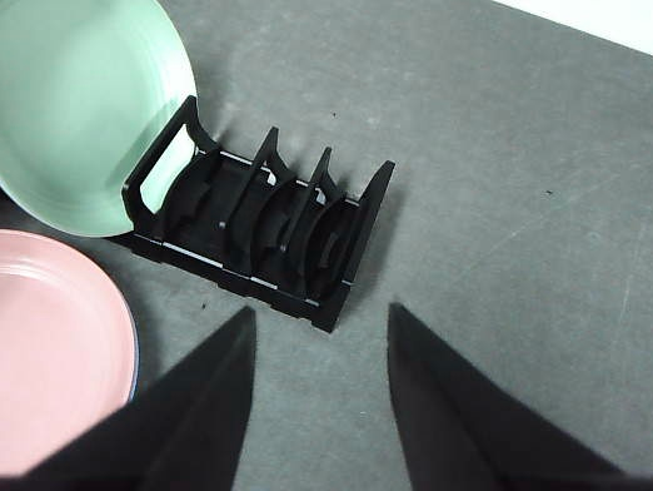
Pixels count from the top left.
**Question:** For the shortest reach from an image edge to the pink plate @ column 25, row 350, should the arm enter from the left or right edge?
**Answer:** Left.

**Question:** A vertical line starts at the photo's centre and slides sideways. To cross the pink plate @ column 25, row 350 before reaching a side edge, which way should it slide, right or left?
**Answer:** Left.

